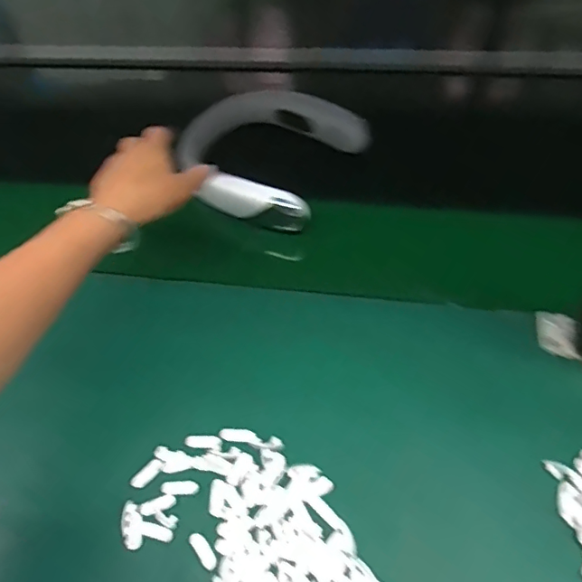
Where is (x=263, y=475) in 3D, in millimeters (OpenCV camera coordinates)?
(-23, 157, 430)

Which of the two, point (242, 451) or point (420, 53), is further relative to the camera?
point (420, 53)

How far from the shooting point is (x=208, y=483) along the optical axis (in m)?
0.431

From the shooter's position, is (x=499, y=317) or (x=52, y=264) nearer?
(x=52, y=264)

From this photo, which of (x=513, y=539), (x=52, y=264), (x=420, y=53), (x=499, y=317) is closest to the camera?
(x=52, y=264)

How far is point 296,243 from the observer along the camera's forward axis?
63.5 cm

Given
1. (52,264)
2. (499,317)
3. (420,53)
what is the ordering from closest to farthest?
(52,264) → (499,317) → (420,53)

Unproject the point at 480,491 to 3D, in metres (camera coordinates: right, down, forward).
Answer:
(0.171, 0.181, 0.457)

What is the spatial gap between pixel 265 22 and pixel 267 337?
6.680 feet

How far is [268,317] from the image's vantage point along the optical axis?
55.1cm

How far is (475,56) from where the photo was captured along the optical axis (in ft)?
2.572

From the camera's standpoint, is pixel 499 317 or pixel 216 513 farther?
pixel 499 317

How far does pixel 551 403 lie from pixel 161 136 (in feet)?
1.460

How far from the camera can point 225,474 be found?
434 mm

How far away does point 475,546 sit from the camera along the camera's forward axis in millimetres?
437

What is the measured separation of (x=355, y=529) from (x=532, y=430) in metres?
0.187

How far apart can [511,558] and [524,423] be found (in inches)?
4.46

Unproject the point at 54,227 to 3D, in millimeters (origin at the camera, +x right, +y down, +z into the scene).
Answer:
(-182, -49, 390)

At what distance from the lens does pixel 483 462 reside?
46.8cm

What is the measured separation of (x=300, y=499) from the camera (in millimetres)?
417

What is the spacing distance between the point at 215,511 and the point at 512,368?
303mm

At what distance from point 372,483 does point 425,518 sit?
0.056m

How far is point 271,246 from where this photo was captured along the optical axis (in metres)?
0.639
